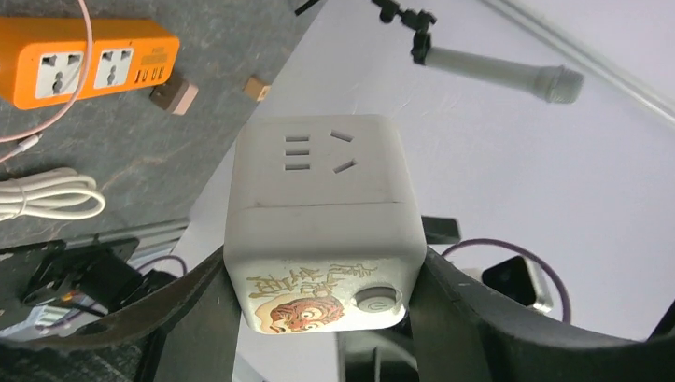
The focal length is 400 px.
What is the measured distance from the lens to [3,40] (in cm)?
24.1

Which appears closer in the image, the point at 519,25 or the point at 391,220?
the point at 391,220

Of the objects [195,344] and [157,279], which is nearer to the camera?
[195,344]

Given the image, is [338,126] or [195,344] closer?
[195,344]

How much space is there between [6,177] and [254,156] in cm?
32.0

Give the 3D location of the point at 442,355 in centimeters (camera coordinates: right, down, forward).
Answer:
(2.7, 4.2, 10.2)

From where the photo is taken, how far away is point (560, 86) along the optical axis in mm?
524

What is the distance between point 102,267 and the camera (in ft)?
1.70

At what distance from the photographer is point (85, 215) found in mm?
384

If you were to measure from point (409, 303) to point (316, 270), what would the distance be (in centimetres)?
4.6

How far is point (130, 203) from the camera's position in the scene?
1.810ft

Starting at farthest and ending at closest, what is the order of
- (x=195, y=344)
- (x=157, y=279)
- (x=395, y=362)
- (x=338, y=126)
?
(x=157, y=279), (x=395, y=362), (x=338, y=126), (x=195, y=344)

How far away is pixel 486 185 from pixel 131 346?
847 mm

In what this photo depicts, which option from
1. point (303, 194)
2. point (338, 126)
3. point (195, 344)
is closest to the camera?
point (195, 344)

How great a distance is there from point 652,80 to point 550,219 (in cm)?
33.1

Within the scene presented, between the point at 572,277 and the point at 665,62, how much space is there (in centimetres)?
45.3

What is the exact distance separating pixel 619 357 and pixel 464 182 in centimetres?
82.8

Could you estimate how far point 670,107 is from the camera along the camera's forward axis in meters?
0.81

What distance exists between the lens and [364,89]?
84.0cm

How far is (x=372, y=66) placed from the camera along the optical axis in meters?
0.84

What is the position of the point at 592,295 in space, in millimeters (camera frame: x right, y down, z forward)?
(529, 217, 837)

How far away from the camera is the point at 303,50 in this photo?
0.84 m

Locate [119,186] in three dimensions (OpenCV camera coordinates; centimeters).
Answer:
(-27.4, -0.6, 50.0)
